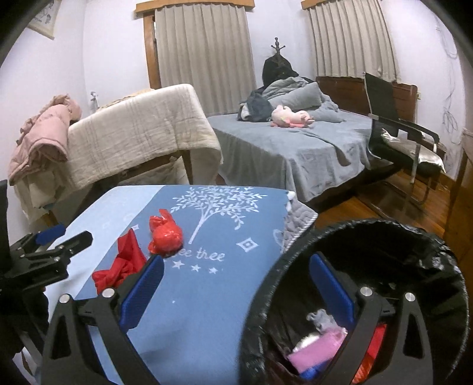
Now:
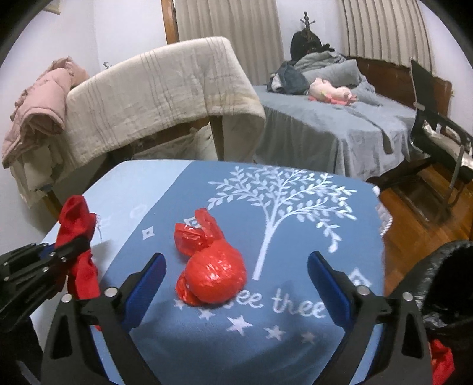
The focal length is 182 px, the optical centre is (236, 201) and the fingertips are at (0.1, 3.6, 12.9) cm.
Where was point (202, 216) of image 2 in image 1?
[162, 211]
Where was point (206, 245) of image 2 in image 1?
[163, 224]
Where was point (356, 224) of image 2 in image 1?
[258, 215]
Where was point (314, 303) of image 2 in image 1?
[218, 254]
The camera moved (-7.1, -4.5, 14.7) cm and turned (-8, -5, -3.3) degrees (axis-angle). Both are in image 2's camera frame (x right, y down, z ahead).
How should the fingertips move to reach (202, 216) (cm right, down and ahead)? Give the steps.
Same point in image 1: (162, 211)
Lens distortion: small
With the camera's turn undone = (162, 211) rotated by (8, 5, 3.3) degrees = (180, 182)
Shift in y = 182 - 216 = -34 px
Pixels from centre = 182 - 201 = -19 px
Depth = (focal length * move down - pixels from centre * move ahead) / shift = (182 * (-4.5) - (-19) * 14.7) / (-34) = (-819 - (-279.3)) / (-34) = -539.7 / (-34) = 15.9 cm
Right of the camera = (x - centre x) * depth / focal length = (202 - 236) * 15.9 / 182 = -3.0 cm
Down from the camera = (y - centre y) * depth / focal length = (216 - 201) * 15.9 / 182 = 1.3 cm
Offset = (right, down, depth) - fingertips = (-3.0, 1.3, 15.9) - (0.1, 3.6, 12.9) = (-3.1, -2.3, 3.0) cm
Is that point where the fingertips would close? no
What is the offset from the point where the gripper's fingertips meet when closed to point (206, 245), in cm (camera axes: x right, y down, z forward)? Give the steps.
Same point in image 1: (163, 224)
Lens distortion: small
With the camera's turn undone = (163, 224) rotated by (8, 5, 3.3) degrees = (181, 195)
Shift in y = 195 - 245 = -50 px
Pixels from centre = 195 - 201 = -6 px
Depth = (focal length * move down - pixels from centre * move ahead) / shift = (182 * (-4.5) - (-6) * 14.7) / (-50) = (-819 - (-88.2)) / (-50) = -730.8 / (-50) = 14.6 cm
Right of the camera = (x - centre x) * depth / focal length = (206 - 236) * 14.6 / 182 = -2.4 cm
Down from the camera = (y - centre y) * depth / focal length = (245 - 201) * 14.6 / 182 = 3.5 cm
Offset = (right, down, depth) - fingertips = (-2.4, 3.5, 14.6) - (0.1, 3.6, 12.9) = (-2.5, -0.1, 1.7) cm
Is that point where the fingertips would close? no
